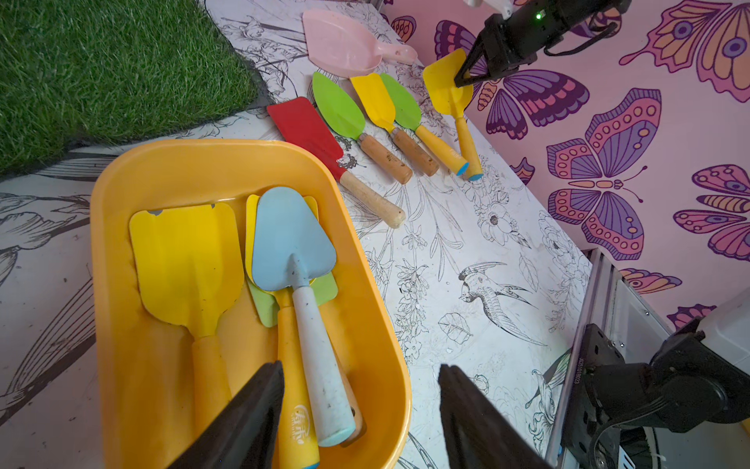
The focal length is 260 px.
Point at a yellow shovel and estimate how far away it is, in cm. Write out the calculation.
Location: (451, 98)
Opposite edges: (442, 57), (467, 178)
Span in pixels = sqrt((467 - 442)**2 + (178 - 57)**2) = 124 px
Physical span ~ 19.0 cm
Depth = focal length * physical span / span in pixels = 260 * 19.0 / 124 = 39.8 cm
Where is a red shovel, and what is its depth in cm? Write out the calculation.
Location: (300, 124)
Opposite edges: (282, 103), (381, 219)
Span in pixels = sqrt((381 - 282)**2 + (219 - 103)**2) = 153 px
Physical span ~ 17.7 cm
Depth = focal length * physical span / span in pixels = 260 * 17.7 / 153 = 30.1 cm
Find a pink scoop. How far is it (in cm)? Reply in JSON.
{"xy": [345, 49], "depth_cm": 45.1}
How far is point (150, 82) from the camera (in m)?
0.244
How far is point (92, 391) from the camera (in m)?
0.164
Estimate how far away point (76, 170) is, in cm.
21.1
